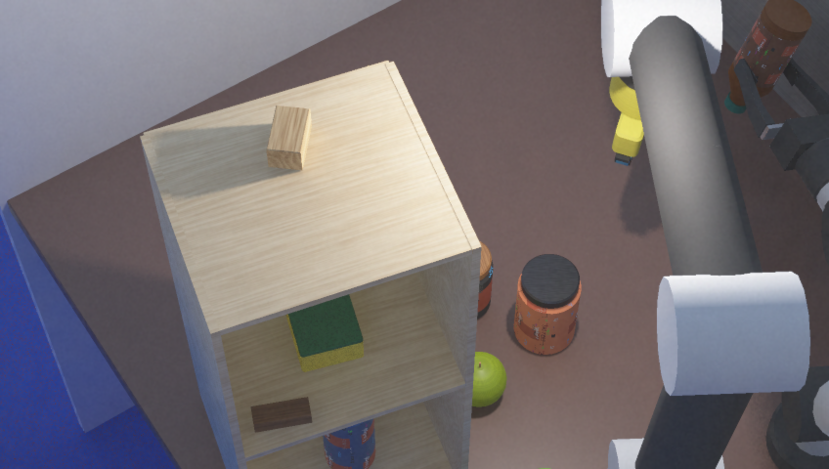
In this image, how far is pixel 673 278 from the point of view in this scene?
1.42 meters

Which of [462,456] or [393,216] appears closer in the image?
[393,216]

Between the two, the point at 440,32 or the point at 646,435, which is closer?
the point at 646,435

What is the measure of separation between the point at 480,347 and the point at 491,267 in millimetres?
108

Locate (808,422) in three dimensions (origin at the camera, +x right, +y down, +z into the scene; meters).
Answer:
(0.439, 0.210, 1.867)

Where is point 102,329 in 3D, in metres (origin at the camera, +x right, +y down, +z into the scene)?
(-0.388, 0.119, 2.084)

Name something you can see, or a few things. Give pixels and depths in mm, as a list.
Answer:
- jar [546,304]: 1962 mm

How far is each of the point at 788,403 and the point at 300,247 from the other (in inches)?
26.98

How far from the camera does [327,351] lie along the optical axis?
1.72 m

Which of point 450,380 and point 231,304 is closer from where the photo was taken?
point 231,304

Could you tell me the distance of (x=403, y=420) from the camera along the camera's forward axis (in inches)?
78.94

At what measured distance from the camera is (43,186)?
220.2 cm

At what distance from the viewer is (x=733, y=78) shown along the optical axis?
2.13 metres

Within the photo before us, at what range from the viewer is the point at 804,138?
6.623 feet

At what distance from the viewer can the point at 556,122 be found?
7.405 ft

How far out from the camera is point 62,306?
2442 mm

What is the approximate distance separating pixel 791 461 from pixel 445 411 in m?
0.41

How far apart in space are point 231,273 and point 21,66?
642 millimetres
